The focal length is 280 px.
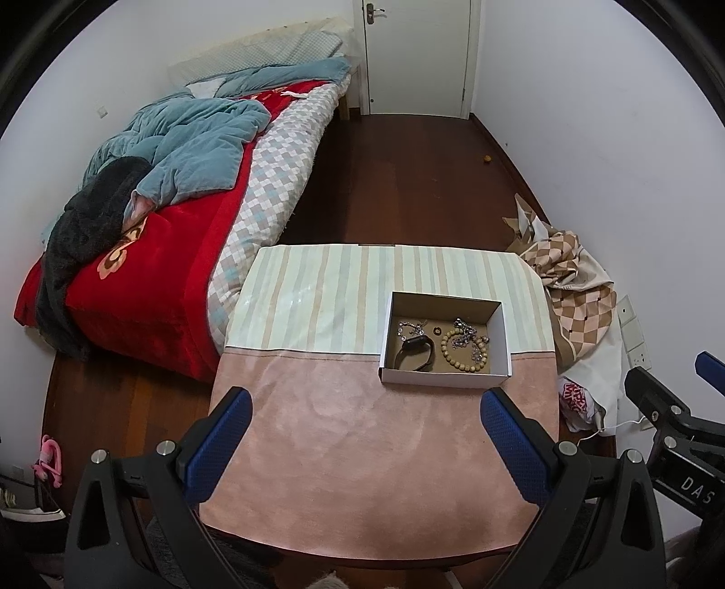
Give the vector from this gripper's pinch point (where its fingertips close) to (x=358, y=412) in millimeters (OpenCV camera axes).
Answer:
(-8, 119, 259)

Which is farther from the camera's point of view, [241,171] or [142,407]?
[142,407]

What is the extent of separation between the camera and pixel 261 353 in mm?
442

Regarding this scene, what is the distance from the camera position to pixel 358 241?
3.864 ft

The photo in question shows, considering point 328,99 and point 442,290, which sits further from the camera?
point 328,99

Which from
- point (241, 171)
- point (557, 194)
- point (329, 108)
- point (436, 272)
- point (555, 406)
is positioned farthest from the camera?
point (329, 108)

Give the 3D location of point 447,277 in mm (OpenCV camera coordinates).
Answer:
(155, -56, 504)

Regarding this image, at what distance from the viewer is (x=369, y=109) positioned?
1924mm

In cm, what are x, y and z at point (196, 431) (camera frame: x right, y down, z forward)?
(-5.7, 4.2, 7.5)

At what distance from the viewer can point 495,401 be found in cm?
9.7

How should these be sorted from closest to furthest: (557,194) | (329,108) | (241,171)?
(241,171)
(557,194)
(329,108)

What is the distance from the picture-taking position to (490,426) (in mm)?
99

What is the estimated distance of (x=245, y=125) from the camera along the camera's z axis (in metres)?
0.700

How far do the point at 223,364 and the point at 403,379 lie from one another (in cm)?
30.3

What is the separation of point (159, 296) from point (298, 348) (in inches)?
12.77

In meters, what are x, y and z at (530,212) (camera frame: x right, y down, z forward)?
(0.646, -0.370, 0.898)

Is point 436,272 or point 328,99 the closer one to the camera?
point 436,272

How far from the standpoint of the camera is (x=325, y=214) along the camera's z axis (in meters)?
1.278

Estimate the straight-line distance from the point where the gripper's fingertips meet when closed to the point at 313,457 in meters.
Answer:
0.298

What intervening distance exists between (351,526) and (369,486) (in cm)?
6.9

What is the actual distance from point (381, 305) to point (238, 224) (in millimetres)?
379

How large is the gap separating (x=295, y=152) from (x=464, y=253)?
24.36 inches

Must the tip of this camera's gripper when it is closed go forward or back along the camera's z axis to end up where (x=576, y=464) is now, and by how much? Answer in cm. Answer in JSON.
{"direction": "back", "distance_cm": 7.7}

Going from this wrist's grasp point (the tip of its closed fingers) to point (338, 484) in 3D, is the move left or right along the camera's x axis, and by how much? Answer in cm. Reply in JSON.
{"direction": "left", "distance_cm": 3.7}

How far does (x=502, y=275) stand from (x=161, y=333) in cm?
74.2

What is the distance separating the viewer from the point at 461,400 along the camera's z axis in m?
0.388

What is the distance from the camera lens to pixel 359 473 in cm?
34.2
